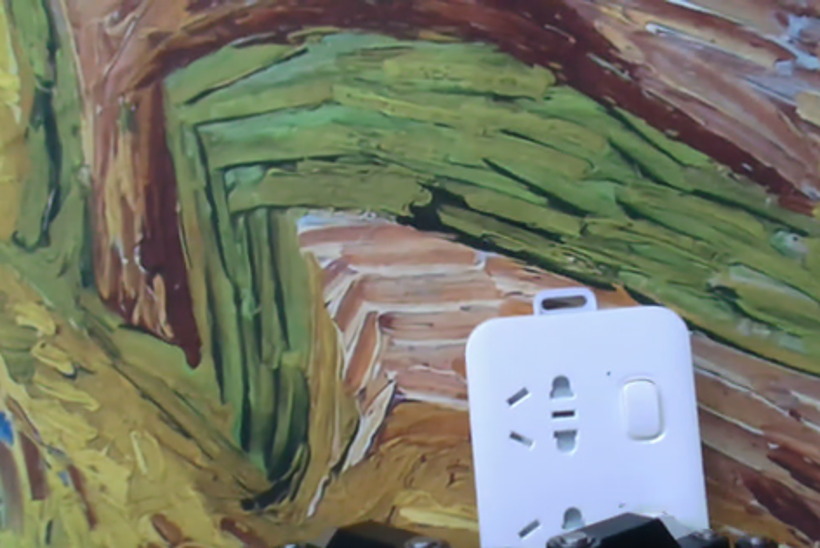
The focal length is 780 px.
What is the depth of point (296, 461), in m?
0.270
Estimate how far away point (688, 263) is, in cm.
27.7
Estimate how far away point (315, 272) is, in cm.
27.1
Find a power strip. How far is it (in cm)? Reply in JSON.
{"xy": [582, 394], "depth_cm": 24.4}
